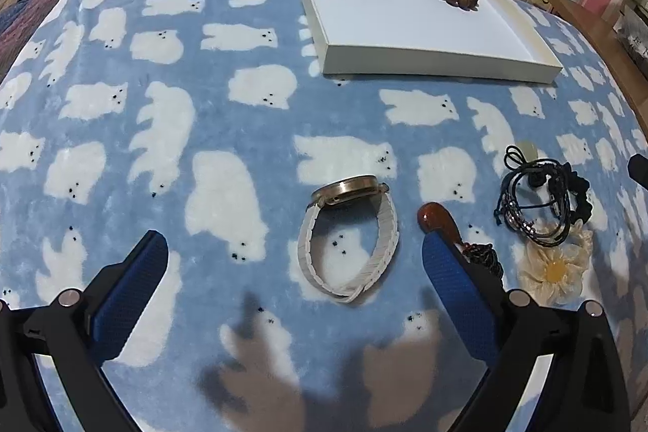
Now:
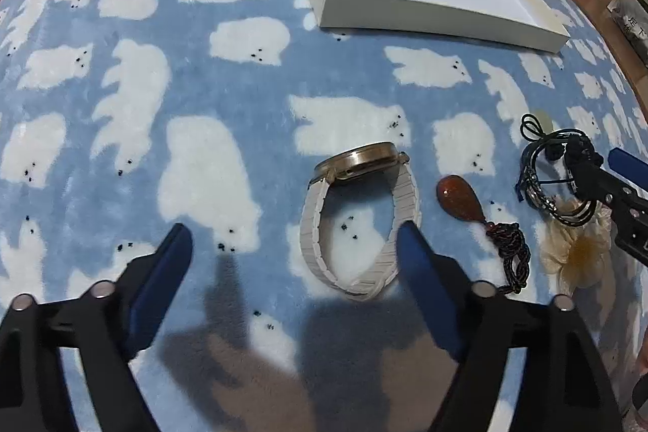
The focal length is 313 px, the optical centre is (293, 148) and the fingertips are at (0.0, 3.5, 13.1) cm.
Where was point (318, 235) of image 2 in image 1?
[310, 248]
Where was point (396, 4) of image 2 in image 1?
[391, 52]
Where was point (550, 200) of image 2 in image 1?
[529, 223]
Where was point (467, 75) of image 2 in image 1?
[455, 113]
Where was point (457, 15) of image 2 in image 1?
[449, 59]
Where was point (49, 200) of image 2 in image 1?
[91, 214]
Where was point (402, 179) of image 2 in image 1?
[384, 206]
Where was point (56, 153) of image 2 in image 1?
[98, 176]
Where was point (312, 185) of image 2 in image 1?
[308, 209]
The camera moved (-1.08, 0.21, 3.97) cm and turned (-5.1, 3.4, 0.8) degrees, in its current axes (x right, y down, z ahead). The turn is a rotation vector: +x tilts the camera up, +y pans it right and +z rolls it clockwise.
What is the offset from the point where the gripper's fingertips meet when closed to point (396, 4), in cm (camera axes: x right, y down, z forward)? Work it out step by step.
Match in image 1: (391, 52)
Lens distortion: too large to triangulate
Depth ~ 20.6 cm
Right of the camera ~ 7.6 cm
Down from the camera ~ -10.7 cm
Offset = (right, down, depth) - fingertips = (7.6, -10.7, 20.6) - (0.0, 3.5, 13.1) = (7.6, -14.2, 7.5) cm
If I closed now, would that point be between the fingertips? no
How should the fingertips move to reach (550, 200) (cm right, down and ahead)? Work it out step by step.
Match in image 1: (529, 223)
Lens distortion: too large to triangulate
Depth ~ 16.7 cm
Right of the camera ~ 18.6 cm
Down from the camera ~ 3.8 cm
Offset = (right, down, depth) - fingertips = (18.6, 3.8, 16.7) - (0.0, 3.5, 13.1) = (18.6, 0.3, 3.6) cm
If I closed now, would that point be between the fingertips? no
